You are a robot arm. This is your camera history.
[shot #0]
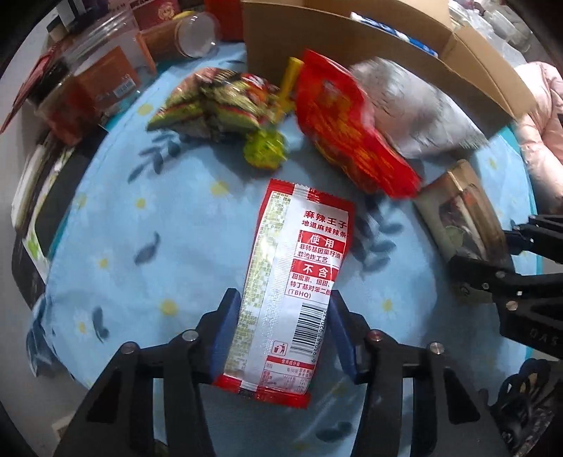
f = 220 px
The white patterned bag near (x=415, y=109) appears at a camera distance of 9.0 cm.
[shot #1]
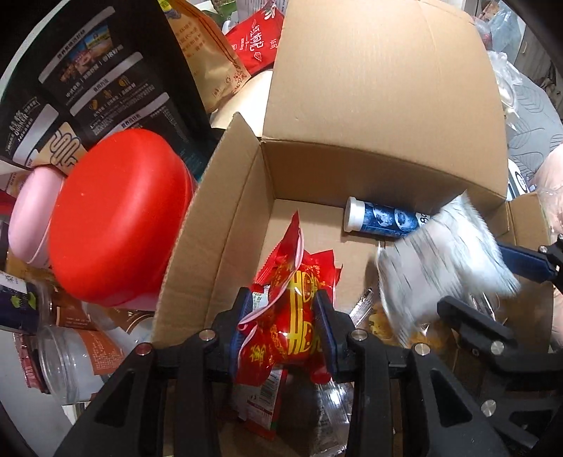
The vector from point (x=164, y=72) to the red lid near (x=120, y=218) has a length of 13.6 cm.
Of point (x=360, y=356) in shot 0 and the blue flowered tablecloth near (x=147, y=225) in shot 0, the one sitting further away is the blue flowered tablecloth near (x=147, y=225) in shot 0.
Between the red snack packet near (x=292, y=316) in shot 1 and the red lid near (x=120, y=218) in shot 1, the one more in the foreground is the red lid.
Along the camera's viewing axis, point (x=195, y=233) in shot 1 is 9.9 cm out.
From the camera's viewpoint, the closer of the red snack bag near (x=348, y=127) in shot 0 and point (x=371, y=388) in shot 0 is point (x=371, y=388) in shot 0.
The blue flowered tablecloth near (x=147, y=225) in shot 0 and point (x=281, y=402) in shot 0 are 14.4 cm apart.
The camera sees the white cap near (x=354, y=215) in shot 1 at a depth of 18.2 cm.
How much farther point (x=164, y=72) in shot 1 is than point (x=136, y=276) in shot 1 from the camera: 4.0 cm.
